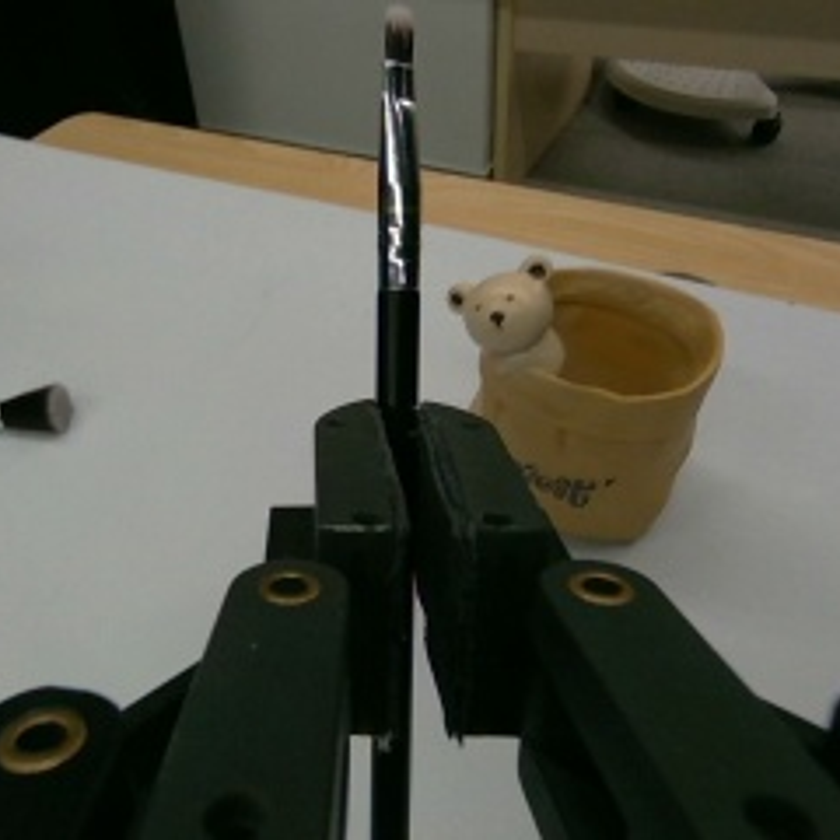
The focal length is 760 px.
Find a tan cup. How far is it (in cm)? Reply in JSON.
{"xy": [593, 425], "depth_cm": 24.1}
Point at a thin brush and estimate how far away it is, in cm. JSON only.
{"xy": [40, 411], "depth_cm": 35.2}
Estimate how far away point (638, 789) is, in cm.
5.2
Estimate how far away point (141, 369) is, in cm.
38.8
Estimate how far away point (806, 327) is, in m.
0.353
